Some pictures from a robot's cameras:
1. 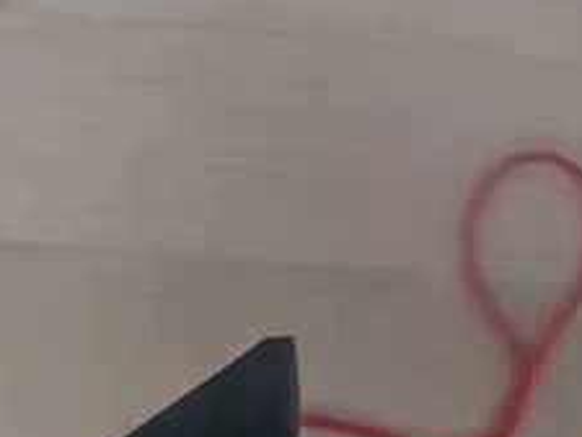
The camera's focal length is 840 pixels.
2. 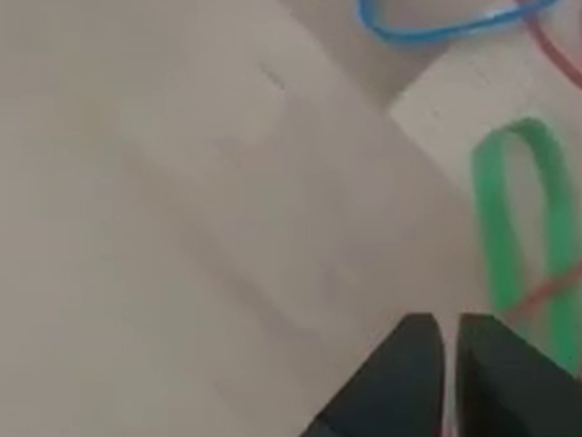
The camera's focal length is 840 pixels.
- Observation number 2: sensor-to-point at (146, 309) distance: 19.4 centimetres
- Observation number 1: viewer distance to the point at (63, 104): 17.6 centimetres
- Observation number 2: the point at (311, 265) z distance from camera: 18.1 centimetres
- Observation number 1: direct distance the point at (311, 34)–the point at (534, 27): 4.6 centimetres
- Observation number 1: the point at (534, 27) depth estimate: 17.0 centimetres
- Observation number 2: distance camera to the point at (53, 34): 20.0 centimetres
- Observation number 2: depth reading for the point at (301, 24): 18.1 centimetres
